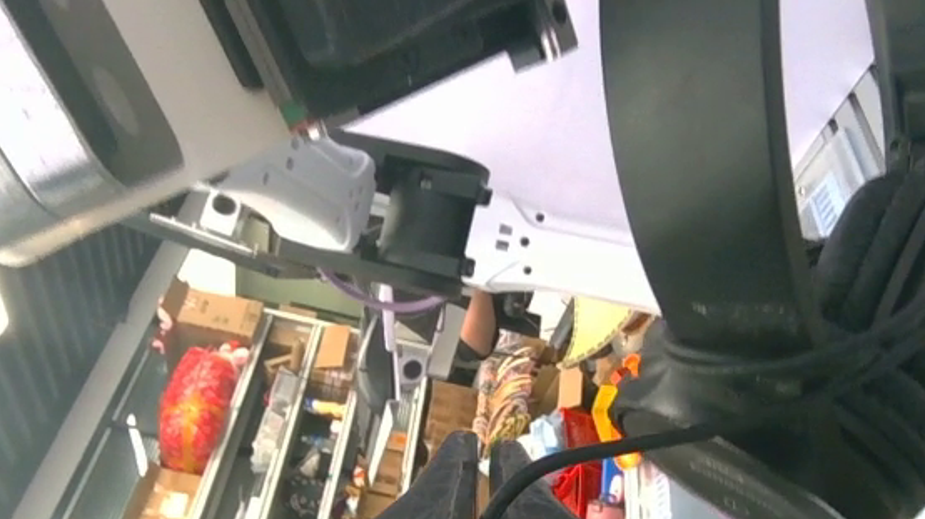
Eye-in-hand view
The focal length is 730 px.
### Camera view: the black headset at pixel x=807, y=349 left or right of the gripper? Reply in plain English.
Right for the black headset at pixel x=807, y=349.

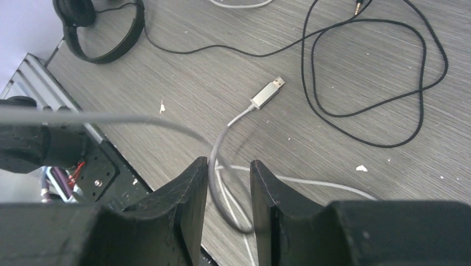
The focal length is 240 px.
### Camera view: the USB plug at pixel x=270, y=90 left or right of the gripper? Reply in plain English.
Right for the USB plug at pixel x=270, y=90.

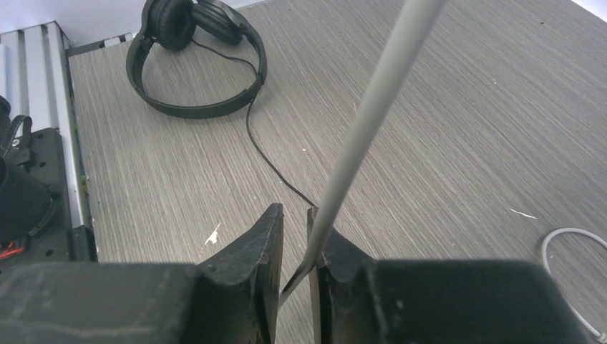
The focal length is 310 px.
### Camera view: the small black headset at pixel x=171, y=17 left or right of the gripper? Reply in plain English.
Left for the small black headset at pixel x=171, y=17.

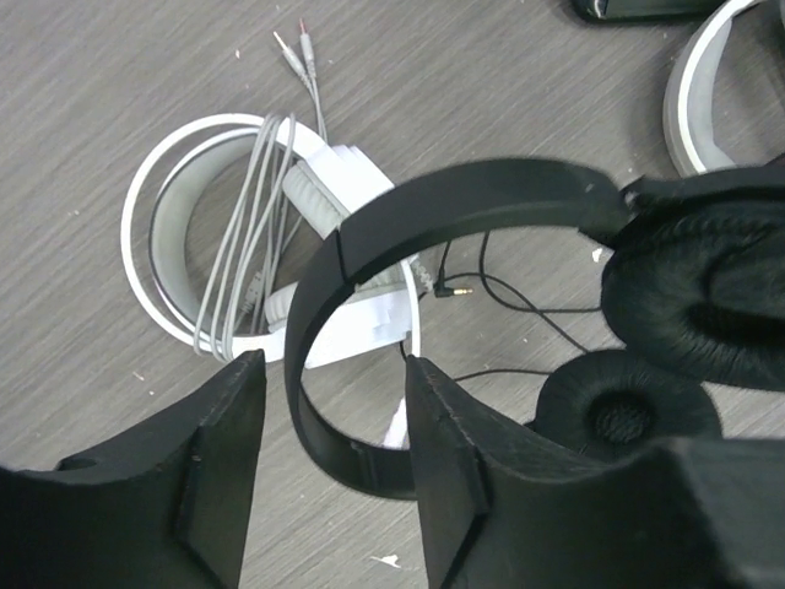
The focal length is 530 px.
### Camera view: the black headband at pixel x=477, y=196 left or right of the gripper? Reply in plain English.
Right for the black headband at pixel x=477, y=196.

